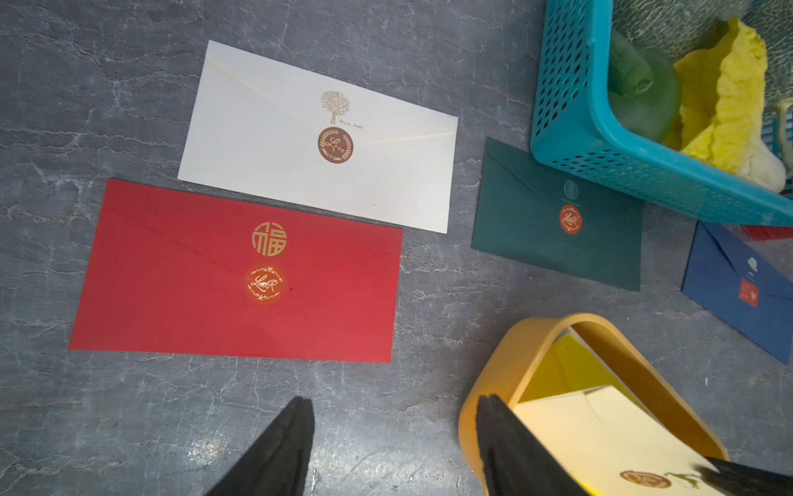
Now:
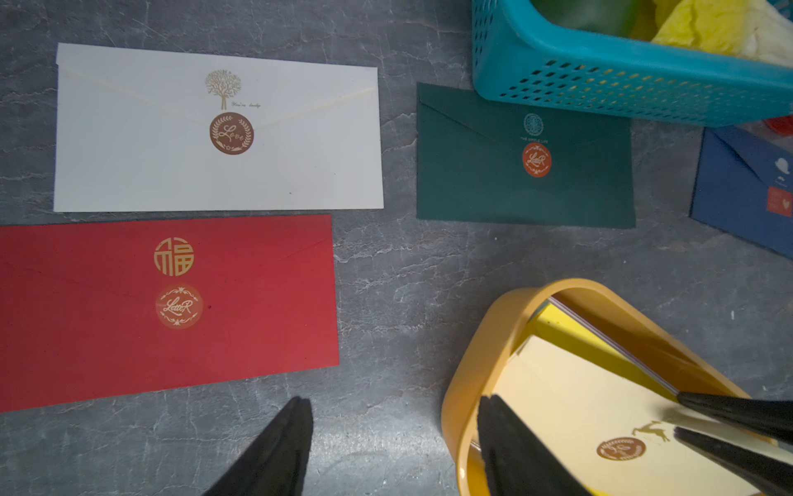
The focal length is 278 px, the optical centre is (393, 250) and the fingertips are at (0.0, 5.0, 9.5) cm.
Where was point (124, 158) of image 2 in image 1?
[244, 147]
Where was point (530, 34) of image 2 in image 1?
[606, 129]
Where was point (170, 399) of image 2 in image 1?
[240, 366]
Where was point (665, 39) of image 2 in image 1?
[689, 151]
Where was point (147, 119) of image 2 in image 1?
[269, 118]
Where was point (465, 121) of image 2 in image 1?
[519, 175]
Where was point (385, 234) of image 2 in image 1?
[444, 256]
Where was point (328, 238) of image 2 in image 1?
[397, 249]
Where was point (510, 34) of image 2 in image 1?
[587, 124]
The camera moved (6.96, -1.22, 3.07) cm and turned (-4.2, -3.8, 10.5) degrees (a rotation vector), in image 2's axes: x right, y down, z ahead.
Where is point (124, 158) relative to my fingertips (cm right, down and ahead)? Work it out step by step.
Match in image 1: (244, 147)
Lens distortion: small
Corrected for the turn = (244, 147) rotated by (4.2, 3.8, -10.5) degrees = (246, 155)
Disparity in x = 246 - 124 = 122 px
Pixels from centre = 246 - 393 = -147 px
Depth = (focal length * move right - pixels from centre * move ahead) / disparity = (278 * 6.96 - (-147) * 3.07) / 122 = (1934.88 - (-451.29)) / 122 = 2386.17 / 122 = 19.6 cm
Right of the camera: about -19.0 cm
Down from the camera: about -6.0 cm
From the fingertips = (right, down, depth) - fingertips = (-19.0, -6.0, 19.6) - (0.0, 5.0, 9.5) = (-19.0, -11.0, 10.1) cm
Between the fingers? no
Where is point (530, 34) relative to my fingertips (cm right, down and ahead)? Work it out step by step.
Match in image 1: (606, 129)
Lens distortion: small
Corrected for the turn = (606, 129) rotated by (4.2, 3.8, -10.5) degrees = (616, 54)
Disparity in x = 616 - 530 = 86 px
Pixels from centre = 616 - 393 = 223 px
Depth = (focal length * move right - pixels from centre * move ahead) / disparity = (278 * 6.96 - 223 * 3.07) / 86 = (1934.88 - 684.61) / 86 = 1250.27 / 86 = 14.5 cm
Right of the camera: about 7.1 cm
Down from the camera: about -10.6 cm
From the fingertips = (right, down, depth) - fingertips = (7.1, -10.6, 14.5) - (0.0, 5.0, 9.5) = (7.1, -15.6, 5.0) cm
Between the fingers? no
